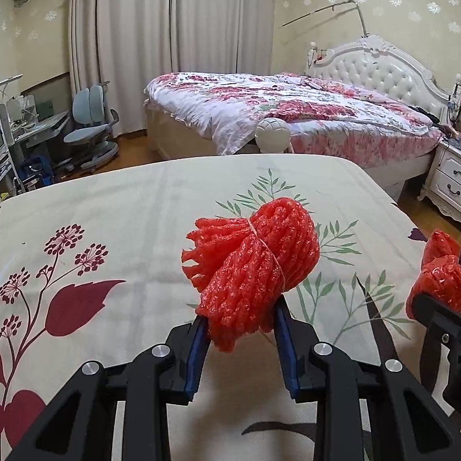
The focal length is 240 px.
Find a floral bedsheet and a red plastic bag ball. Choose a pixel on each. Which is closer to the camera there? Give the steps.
Floral bedsheet: at (333, 118), depth: about 71.2 cm
Red plastic bag ball: at (245, 266), depth: about 9.7 cm
Comparison: 9.7 < 71.2
Closer: red plastic bag ball
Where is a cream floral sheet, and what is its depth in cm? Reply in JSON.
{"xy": [72, 275], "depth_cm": 18.4}
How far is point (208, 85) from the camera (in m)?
1.14
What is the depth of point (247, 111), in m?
0.61
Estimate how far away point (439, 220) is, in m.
1.35
